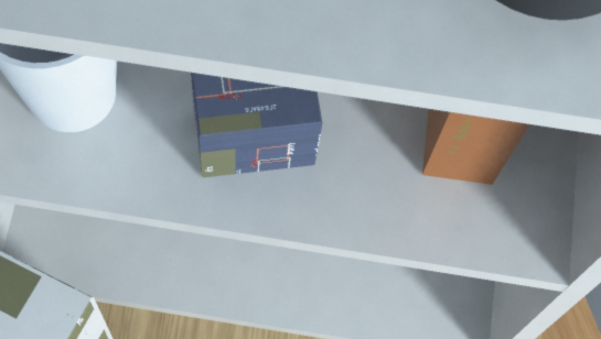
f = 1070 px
Question: Compute the depth of the box at <11, 338> in camera coordinates. In m, please.
Answer: About 0.584 metres from the camera.

Question: Range to the spot at <95, 227>? In m, please.
Answer: 0.773 metres, roughly.

Question: Compare the spot at <517, 159> with the spot at <143, 270>: which one is closer to the camera?
Answer: Pretty sure it's the spot at <517, 159>.

Question: Any idea how far the spot at <517, 159> is from the box at <11, 338>? In m, please.
Answer: That's roughly 0.298 metres.

Question: Of the spot at <532, 222> and the spot at <25, 238>, which sits deeper in the scene?
Answer: The more distant is the spot at <25, 238>.

Question: Is the spot at <98, 237> farther from the camera than the spot at <226, 130>, or is it the other way around?
Answer: The farther one is the spot at <98, 237>.

Question: How far are the spot at <532, 222> and the spot at <98, 237> from each other? In m, please.
Answer: Straight line: 0.329 metres.

